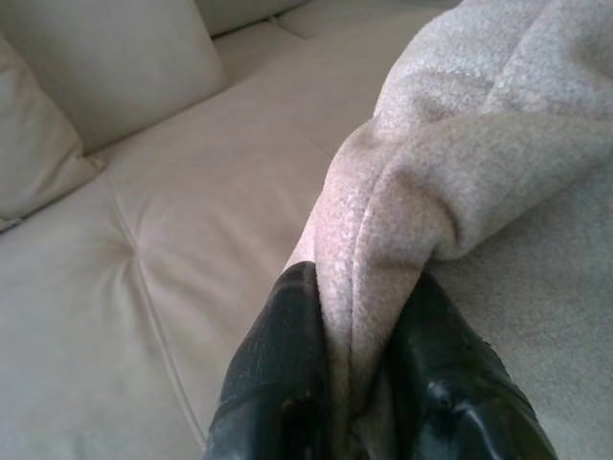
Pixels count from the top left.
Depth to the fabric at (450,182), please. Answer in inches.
around 2.5 inches
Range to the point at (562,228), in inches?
around 3.2 inches
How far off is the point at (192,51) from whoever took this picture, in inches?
around 31.2 inches
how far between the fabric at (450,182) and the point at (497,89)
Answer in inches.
around 1.3 inches
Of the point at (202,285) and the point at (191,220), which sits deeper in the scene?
the point at (191,220)
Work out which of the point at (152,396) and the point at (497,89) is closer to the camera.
the point at (497,89)
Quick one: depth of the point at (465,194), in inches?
around 2.5 inches
